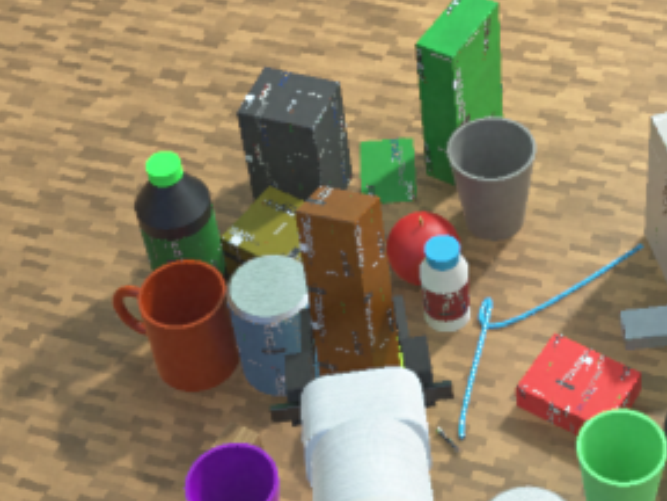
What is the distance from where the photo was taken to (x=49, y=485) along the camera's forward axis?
4.624 feet

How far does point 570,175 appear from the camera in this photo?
1579 mm

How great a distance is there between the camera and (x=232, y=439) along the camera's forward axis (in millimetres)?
1384

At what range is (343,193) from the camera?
1.09 meters

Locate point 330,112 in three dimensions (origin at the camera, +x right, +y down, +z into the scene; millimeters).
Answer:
(-3, -127, 1502)

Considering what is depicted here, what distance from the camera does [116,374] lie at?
1.48m

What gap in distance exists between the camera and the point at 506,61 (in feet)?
5.55

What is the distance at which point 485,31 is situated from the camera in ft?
4.89

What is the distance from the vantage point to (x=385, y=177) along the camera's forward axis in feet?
5.25

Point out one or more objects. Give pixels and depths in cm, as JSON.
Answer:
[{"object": "mug", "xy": [193, 346], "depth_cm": 141.0}, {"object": "cup", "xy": [492, 158], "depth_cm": 153.6}, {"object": "box", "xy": [457, 75], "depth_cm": 147.5}]

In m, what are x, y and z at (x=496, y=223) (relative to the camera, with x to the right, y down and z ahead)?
(0.151, -0.025, 1.511)
